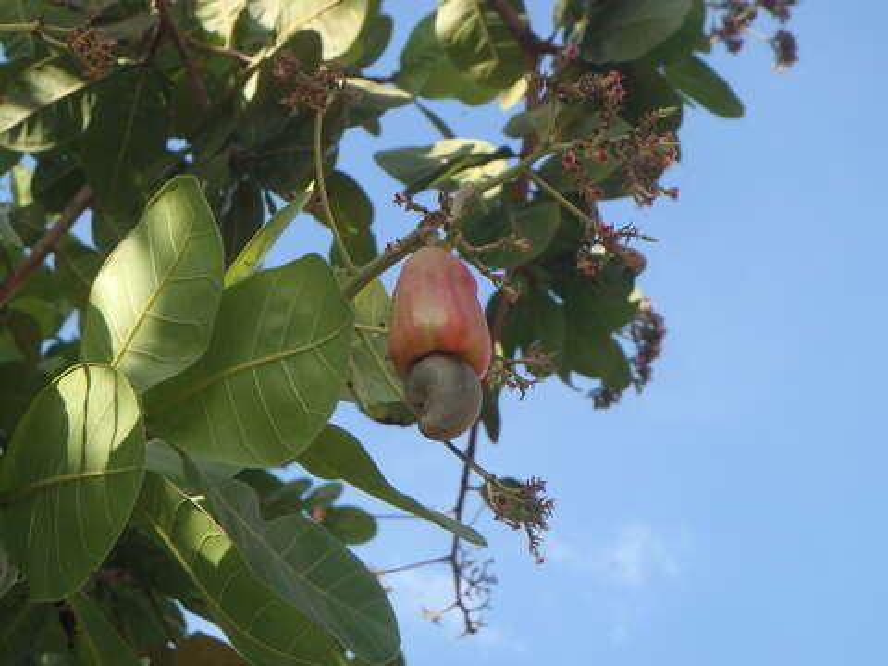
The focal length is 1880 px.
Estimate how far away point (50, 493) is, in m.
0.872
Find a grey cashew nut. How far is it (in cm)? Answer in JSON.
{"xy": [444, 394], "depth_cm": 87.3}
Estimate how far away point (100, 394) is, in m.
0.833
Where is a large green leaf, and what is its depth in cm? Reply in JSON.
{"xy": [158, 289], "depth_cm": 87.9}
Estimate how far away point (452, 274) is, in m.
0.899
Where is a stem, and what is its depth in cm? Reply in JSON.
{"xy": [422, 234], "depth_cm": 92.7}
